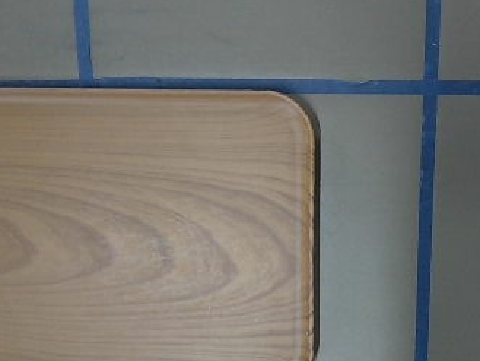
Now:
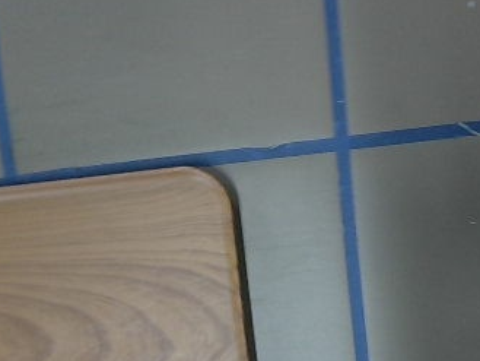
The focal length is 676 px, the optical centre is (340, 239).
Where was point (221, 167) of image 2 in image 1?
[305, 96]
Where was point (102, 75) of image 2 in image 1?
out of view
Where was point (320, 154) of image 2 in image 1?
[406, 95]
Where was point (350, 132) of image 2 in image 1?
[440, 77]
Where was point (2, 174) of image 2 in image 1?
[77, 75]
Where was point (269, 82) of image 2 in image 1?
[367, 15]
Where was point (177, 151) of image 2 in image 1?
[264, 74]
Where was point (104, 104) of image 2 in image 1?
[195, 16]
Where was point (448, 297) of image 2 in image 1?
out of view
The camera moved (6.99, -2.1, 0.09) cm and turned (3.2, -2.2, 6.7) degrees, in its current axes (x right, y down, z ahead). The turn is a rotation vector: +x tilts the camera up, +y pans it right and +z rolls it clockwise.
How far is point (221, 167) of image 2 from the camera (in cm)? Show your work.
In image 1: (305, 96)
Lens distortion: small
With the camera's turn undone = (305, 96) rotated by (-3.2, 2.2, -6.7) degrees = (317, 139)
Parallax in x = 317 - 221 = 96 px
Pixels from centre = 317 - 340 = -23 px
Depth = (focal length × move right - pixels from centre × move ahead) / parallax = (676 × 6.99 - (-23) × 0.09) / 96 = (4725.24 - (-2.07)) / 96 = 4727.31 / 96 = 49.2 cm
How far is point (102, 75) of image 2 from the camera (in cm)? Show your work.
In image 1: out of view, so can't triangulate
Depth by eye ≈ 48.1 cm
